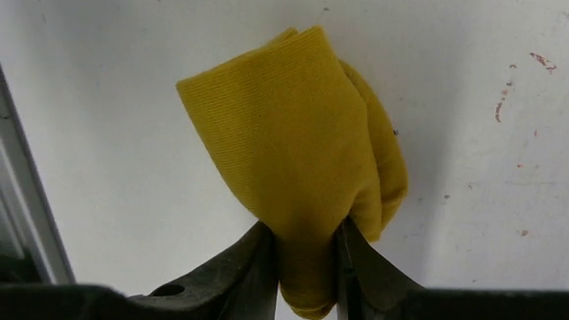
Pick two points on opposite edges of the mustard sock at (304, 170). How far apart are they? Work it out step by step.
Actual span: about 5.7 cm
Endpoints: (243, 203), (390, 126)
Span in the image = sqrt((390 - 243)^2 + (203 - 126)^2) = 166 px
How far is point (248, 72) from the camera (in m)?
0.103
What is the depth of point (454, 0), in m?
0.115
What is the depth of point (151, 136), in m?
0.170
